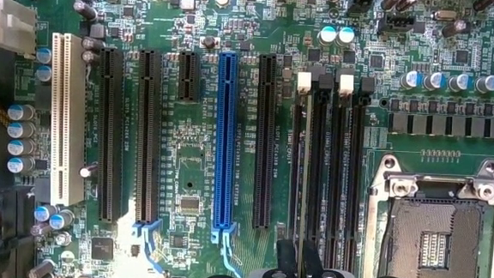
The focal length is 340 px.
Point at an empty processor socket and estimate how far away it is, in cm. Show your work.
Location: (438, 239)
Endpoints: (366, 227), (492, 236)
Span in pixels = √((492 - 366)² + (236 - 227)²) = 126 px
True span ≈ 7.1 cm
Distance = focal length · true span / span in pixels = 340 · 7.1 / 126 = 19.2 cm
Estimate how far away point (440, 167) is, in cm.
18.3
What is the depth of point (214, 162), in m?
0.177
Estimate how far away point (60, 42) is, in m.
0.164
